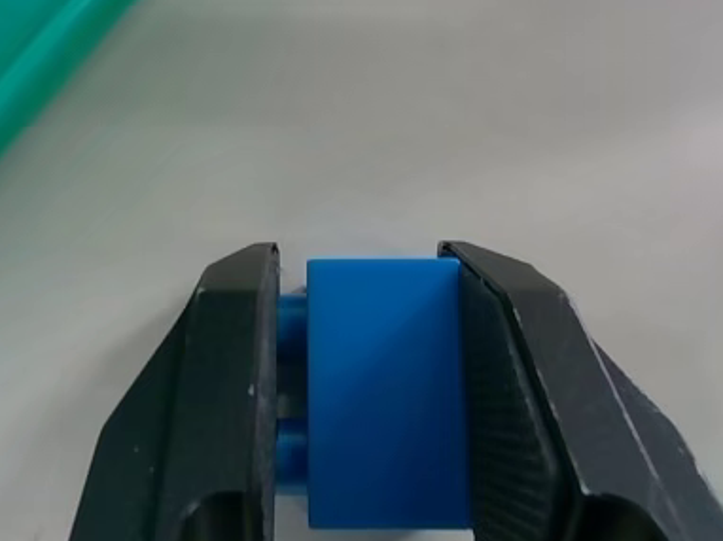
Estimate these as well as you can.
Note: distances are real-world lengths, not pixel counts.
distance the spot at pixel (199, 445) to the spot at pixel (534, 178):
7.6 cm
d(the spot at pixel (214, 305), the spot at pixel (267, 209)):
3.8 cm
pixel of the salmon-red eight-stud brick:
not in frame
